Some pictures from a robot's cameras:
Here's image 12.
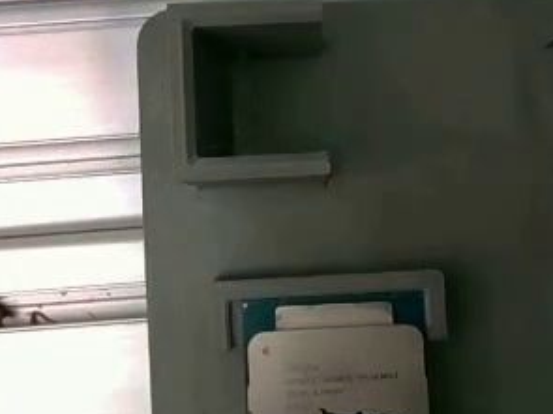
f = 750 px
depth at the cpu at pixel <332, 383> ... 18.1 centimetres
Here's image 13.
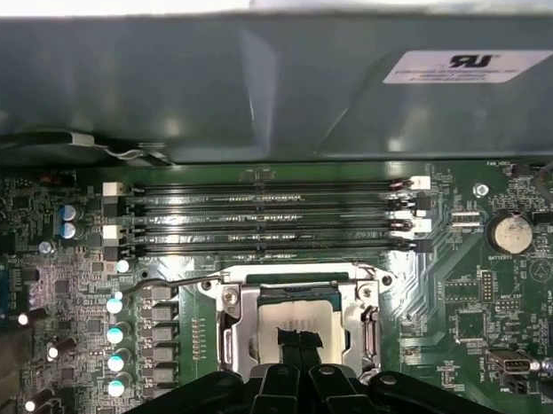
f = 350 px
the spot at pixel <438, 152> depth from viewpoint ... 17.4 centimetres
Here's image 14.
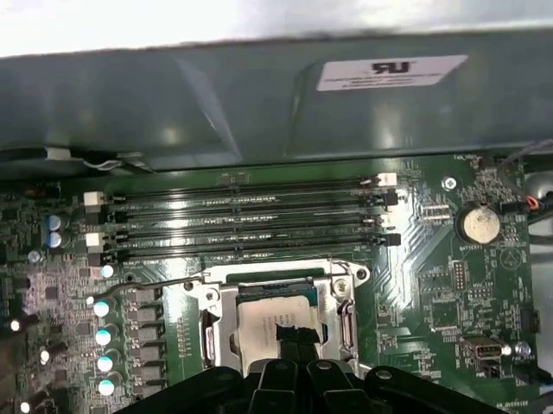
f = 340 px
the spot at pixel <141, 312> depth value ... 18.1 centimetres
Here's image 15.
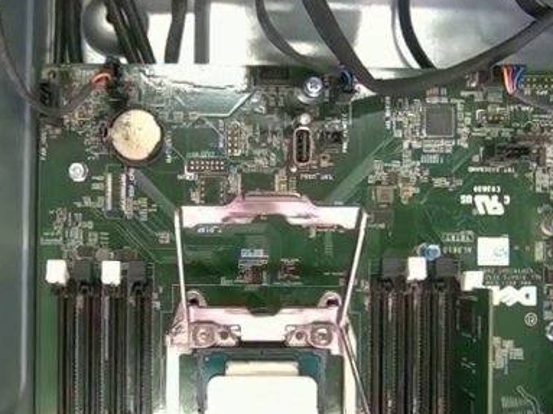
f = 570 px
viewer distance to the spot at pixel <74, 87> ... 23.2 centimetres
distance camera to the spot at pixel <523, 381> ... 23.5 centimetres
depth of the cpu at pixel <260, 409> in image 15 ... 21.8 centimetres
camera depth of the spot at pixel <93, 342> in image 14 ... 18.7 centimetres
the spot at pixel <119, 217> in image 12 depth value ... 20.3 centimetres
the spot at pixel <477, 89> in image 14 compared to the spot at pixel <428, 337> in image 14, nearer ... the spot at pixel <477, 89> in image 14
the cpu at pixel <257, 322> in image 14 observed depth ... 18.0 centimetres
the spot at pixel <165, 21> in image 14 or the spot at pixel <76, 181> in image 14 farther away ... the spot at pixel <76, 181> in image 14
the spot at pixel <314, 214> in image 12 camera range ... 19.5 centimetres
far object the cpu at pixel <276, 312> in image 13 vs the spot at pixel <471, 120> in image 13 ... the cpu at pixel <276, 312> in image 13
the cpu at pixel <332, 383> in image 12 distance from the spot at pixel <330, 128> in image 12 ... 6.5 centimetres
